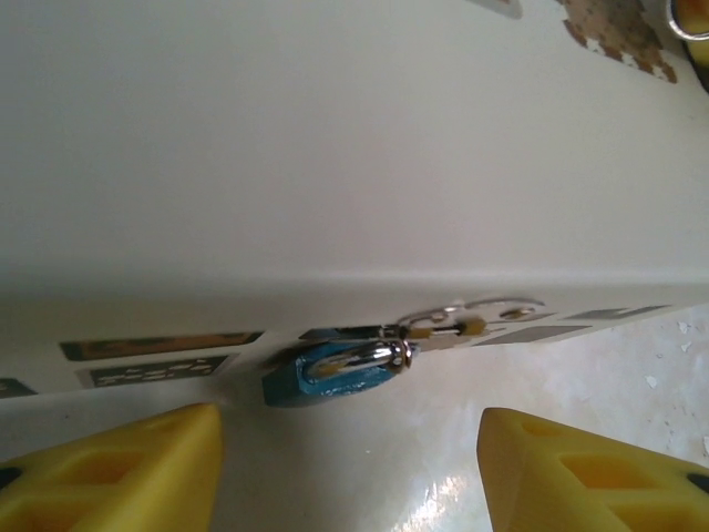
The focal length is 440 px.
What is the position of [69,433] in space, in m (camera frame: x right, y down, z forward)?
(-0.061, 0.036, 0.095)

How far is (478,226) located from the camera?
0.051 metres

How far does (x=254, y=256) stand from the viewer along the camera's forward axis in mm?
38

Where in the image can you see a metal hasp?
(471, 321)

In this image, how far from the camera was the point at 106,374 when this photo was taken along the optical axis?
0.081 m

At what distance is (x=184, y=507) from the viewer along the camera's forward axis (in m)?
0.074

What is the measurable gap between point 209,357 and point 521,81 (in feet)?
0.240

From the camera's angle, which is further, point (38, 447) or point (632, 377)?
point (632, 377)

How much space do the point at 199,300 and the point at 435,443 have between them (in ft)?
0.376

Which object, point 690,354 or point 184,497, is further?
point 690,354

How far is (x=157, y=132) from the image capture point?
1.49 inches

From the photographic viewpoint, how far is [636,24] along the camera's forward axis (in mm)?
96

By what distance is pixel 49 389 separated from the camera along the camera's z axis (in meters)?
0.086

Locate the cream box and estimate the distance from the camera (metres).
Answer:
(332, 166), 0.045 metres

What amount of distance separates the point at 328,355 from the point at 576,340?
136mm

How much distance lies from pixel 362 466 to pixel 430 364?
0.039 meters

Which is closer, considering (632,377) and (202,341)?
(202,341)

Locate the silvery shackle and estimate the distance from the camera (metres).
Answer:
(386, 355), 0.080 metres

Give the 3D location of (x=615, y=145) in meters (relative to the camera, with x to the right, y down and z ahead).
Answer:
(0.045, -0.021, 0.073)

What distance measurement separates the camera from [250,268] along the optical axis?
3.8 centimetres
